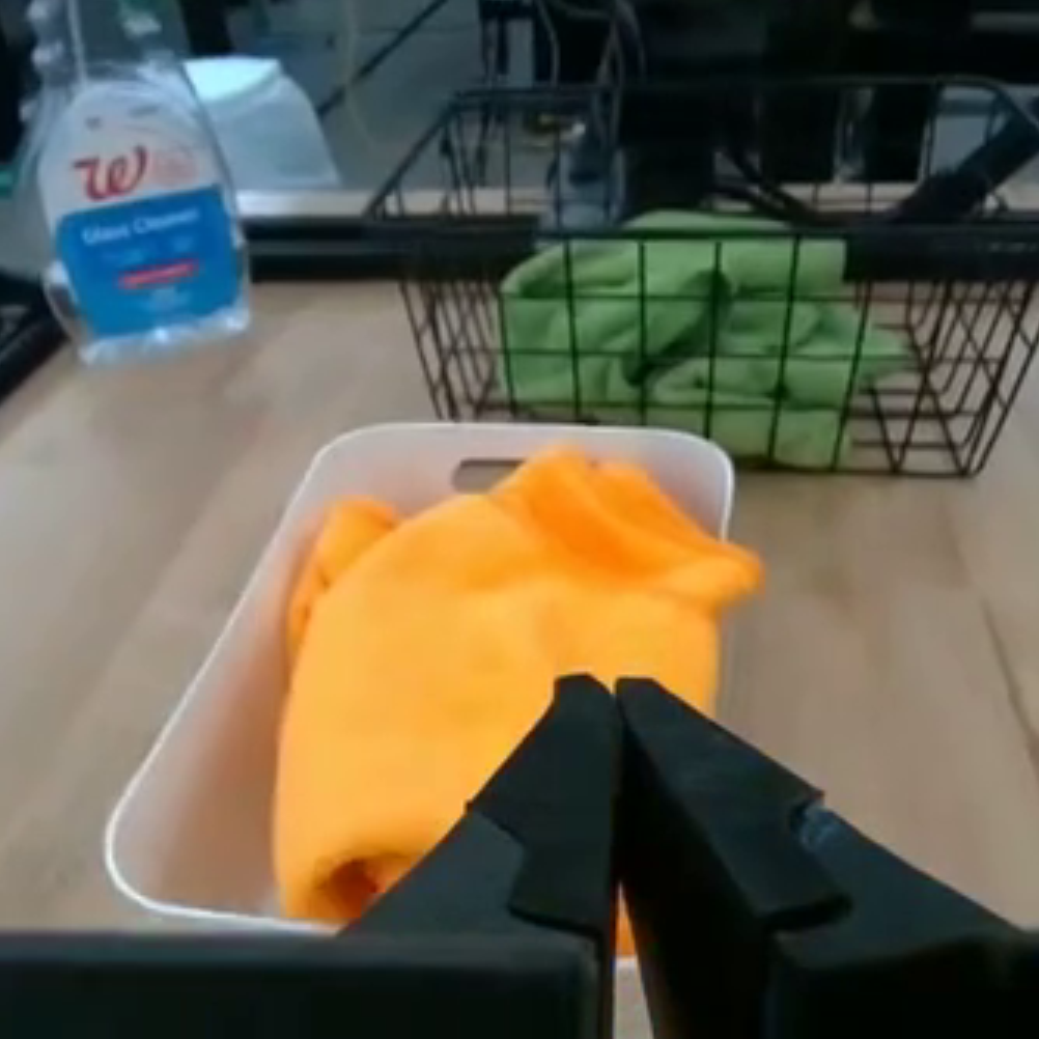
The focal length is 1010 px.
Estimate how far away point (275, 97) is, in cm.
224.9
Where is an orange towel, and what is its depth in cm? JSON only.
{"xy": [555, 577], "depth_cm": 29.5}
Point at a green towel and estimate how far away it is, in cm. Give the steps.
Location: (701, 321)
Edges: (506, 284), (895, 369)
Apparent size = sqrt((895 - 506)^2 + (369 - 284)^2) = 398 px
True size: about 18.1 cm
Depth = focal length * true size / apparent size = 1010 * 18.1 / 398 = 45.9 cm
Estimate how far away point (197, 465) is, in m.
0.496
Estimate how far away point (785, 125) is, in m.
0.624
